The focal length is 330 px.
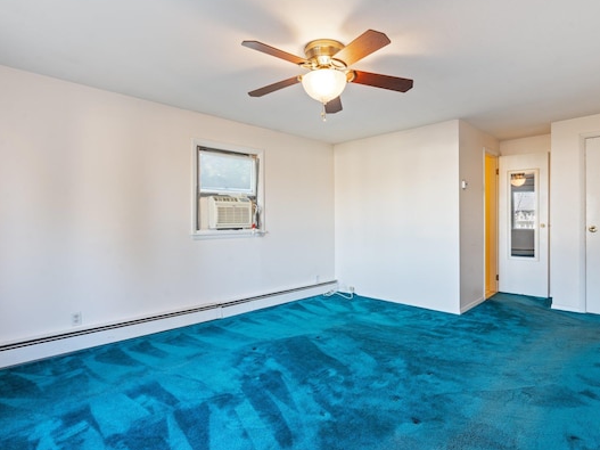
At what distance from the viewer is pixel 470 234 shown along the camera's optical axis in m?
4.32

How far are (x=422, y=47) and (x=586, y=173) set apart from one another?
10.6 feet

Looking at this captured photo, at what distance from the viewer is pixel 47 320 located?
10.3ft

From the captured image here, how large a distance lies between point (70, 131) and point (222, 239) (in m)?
1.88

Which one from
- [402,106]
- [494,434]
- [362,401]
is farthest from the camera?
[402,106]

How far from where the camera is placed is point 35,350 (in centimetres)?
304

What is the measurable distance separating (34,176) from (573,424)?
445 cm

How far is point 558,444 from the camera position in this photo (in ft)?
5.54

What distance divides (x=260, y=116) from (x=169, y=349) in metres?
2.78

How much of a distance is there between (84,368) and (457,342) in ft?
11.0

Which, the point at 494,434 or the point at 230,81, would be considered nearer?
the point at 494,434

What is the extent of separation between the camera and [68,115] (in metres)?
3.24

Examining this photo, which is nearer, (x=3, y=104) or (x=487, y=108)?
(x=3, y=104)

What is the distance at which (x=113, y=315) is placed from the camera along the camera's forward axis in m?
3.46

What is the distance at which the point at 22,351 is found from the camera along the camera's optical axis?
2.99 m

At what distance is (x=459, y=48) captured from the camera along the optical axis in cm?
235

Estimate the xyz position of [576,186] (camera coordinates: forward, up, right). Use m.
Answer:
(3.97, 0.50, 3.57)

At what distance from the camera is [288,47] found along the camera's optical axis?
243 cm

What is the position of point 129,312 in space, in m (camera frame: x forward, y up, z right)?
(3.56, -0.91, -1.76)

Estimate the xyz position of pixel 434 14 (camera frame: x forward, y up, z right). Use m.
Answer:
(1.96, 1.29, 0.83)

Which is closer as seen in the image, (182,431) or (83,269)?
(182,431)

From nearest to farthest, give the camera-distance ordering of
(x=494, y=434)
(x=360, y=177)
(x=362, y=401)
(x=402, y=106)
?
(x=494, y=434)
(x=362, y=401)
(x=402, y=106)
(x=360, y=177)

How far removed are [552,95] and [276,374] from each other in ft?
12.4
